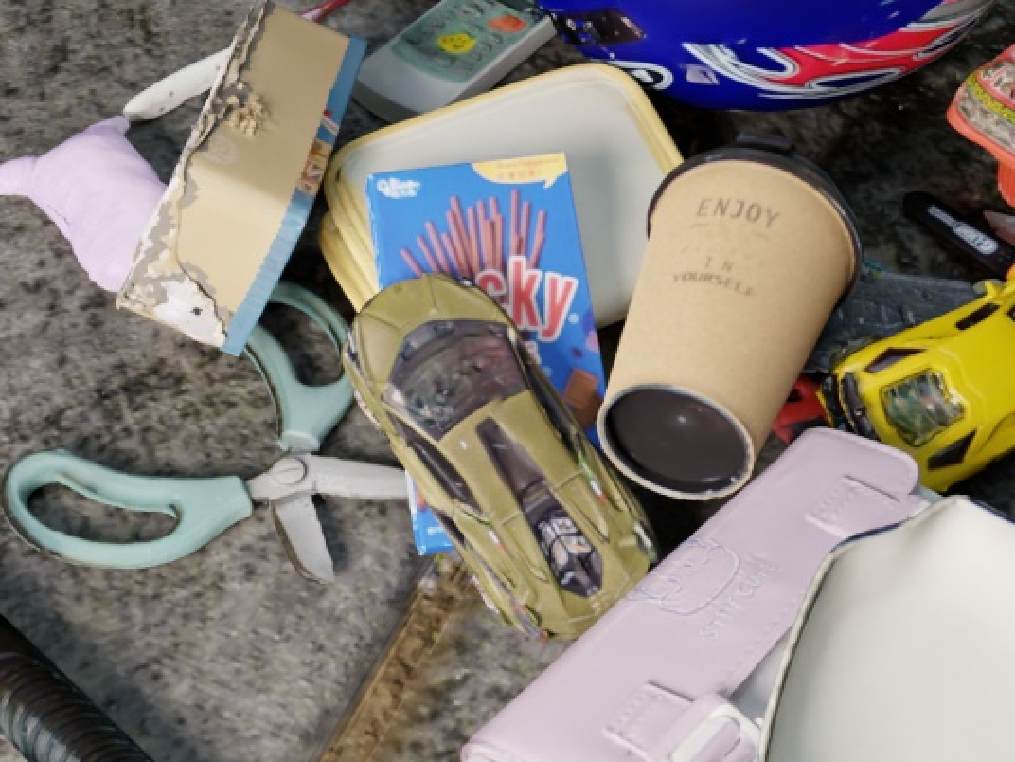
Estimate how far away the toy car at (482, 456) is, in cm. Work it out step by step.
Edges: (375, 293), (600, 616)
True size across the view ≈ 15.2 cm
Size in pixels = sqrt((600 - 375)^2 + (616 - 293)^2) = 394 px
Focal length ≈ 1740 px
Distance from the camera = focal length * true size / size in pixels = 1740 * 15.2 / 394 = 67.1 cm
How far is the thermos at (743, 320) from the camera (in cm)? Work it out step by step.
Edges: (801, 159), (630, 481)
True size across the view ≈ 14.5 cm
Size in pixels = sqrt((801 - 630)^2 + (481 - 159)^2) = 365 px
Distance from the camera = focal length * true size / size in pixels = 1740 * 14.5 / 365 = 69.1 cm
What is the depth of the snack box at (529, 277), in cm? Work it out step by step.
Edges: (564, 156), (566, 399)
True size across the view ≈ 10.0 cm
Size in pixels = sqrt((566 - 564)^2 + (399 - 156)^2) = 243 px
Distance from the camera = focal length * true size / size in pixels = 1740 * 10.0 / 243 = 71.6 cm
